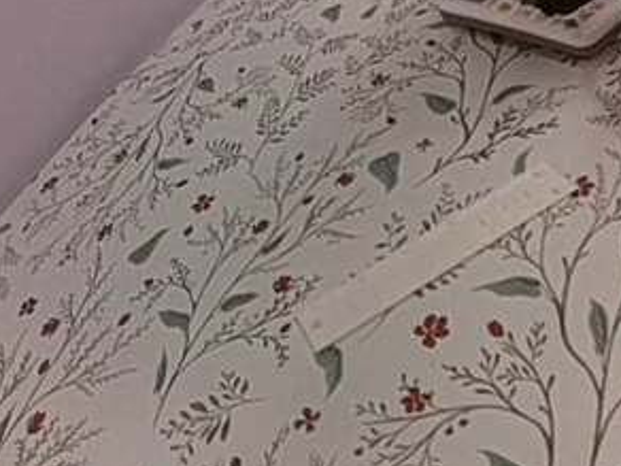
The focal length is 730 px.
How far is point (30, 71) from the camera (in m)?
0.58
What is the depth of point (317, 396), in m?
0.32
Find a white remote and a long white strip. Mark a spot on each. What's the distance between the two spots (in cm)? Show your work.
White remote: at (485, 3), depth ≈ 44.6 cm
Long white strip: at (396, 279), depth ≈ 35.0 cm
Offset in the image plane ≈ 19.1 cm
Depth offset = 44.6 - 35.0 = 9.6 cm
Total distance = sqrt(offset in the image plane^2 + depth offset^2) = sqrt(19.1^2 + 9.6^2) = 21.4 cm
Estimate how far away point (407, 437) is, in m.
0.29
